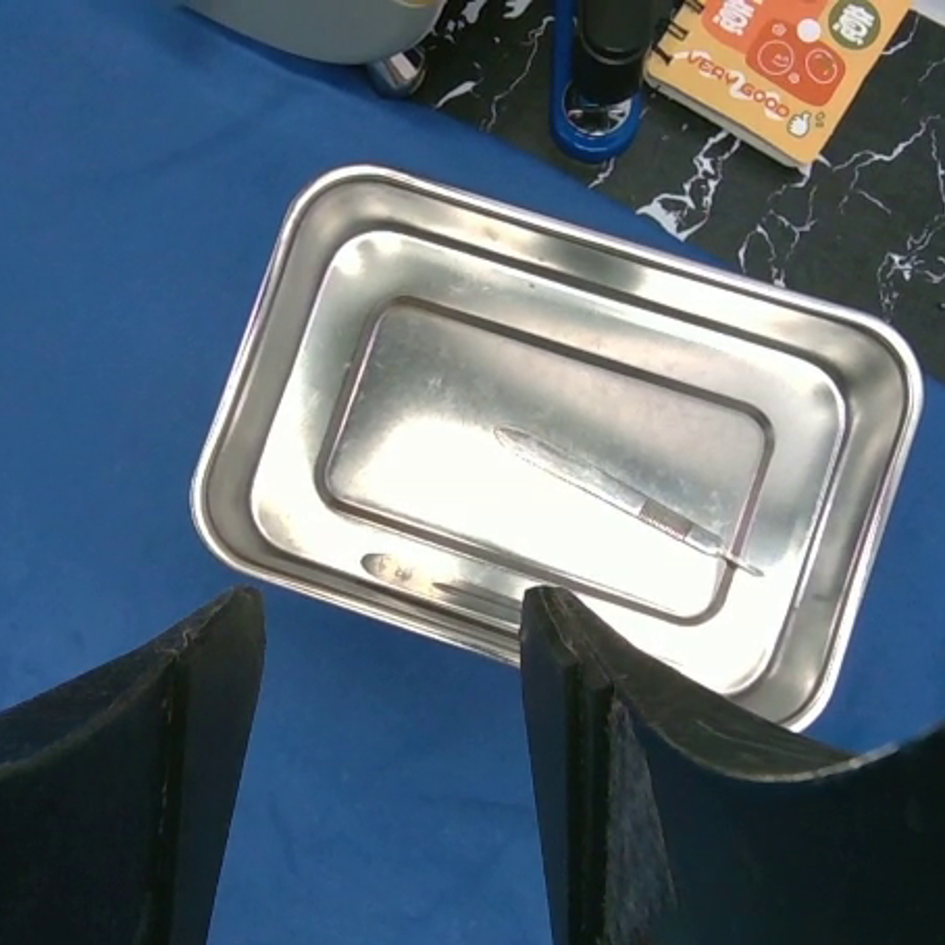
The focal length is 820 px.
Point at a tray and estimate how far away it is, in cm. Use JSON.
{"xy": [448, 338], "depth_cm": 34.2}
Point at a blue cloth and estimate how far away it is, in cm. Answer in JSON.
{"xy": [28, 196], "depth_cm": 35.5}
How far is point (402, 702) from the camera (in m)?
0.332
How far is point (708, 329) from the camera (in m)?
0.334
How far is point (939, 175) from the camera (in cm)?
33.8
